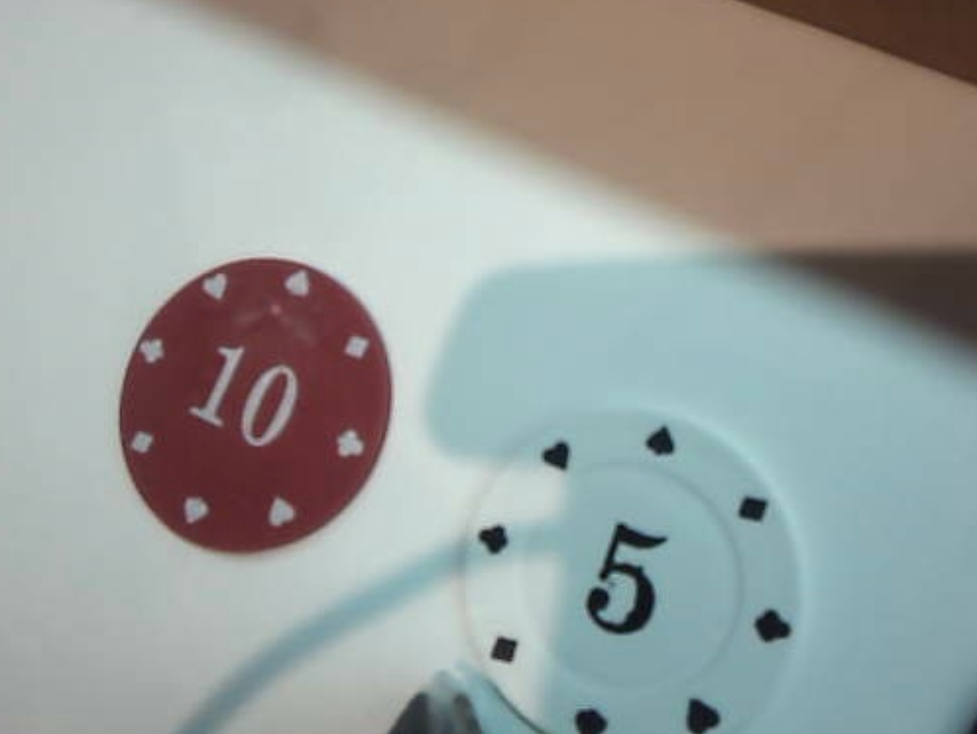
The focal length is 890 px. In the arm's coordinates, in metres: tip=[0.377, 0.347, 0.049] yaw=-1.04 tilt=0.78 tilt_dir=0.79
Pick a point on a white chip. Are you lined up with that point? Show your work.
White chip: pixel (632, 585)
Where the gripper would land if lowered vertically: (473, 681)
Gap right in the image ≈ 0.020 m
Gap up in the image ≈ 0.012 m
Image right, in the arm's axes = (cos(yaw), sin(yaw)) = (cos(-1.04), sin(-1.04)) = (0.506, -0.862)
Image up, in the arm's axes = (-sin(yaw), cos(yaw)) = (0.862, 0.506)
Move = gap right × image right + gap up × image up = 0.020 × (0.506, -0.862) + 0.012 × (0.862, 0.506) = (0.020, -0.011) m
New position = tip + move = (0.377, 0.347) + (0.020, -0.011) = (0.397, 0.336) m
Distance to move = √(0.020² + (-0.011)²) = 0.023 m
Lined up (within 0.02 m)? 0.023 ≥ 0.02, so no
